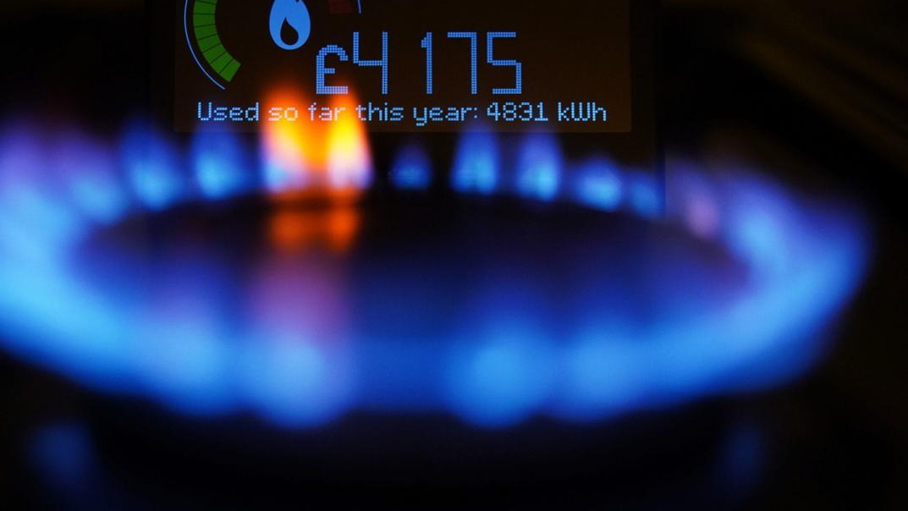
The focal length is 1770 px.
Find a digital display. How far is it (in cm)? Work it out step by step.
Position in the image: (406, 3)
Endpoints: (158, 3), (654, 8)
Size in pixels = √((654 − 158)² + (8 − 3)²) = 496 px
Actual size ≈ 11.5 cm
Depth = focal length × actual size / size in pixels = 1770 × 11.5 / 496 = 41.0 cm
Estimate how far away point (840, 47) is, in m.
0.506
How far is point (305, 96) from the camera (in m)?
0.405
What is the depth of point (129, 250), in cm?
35.4
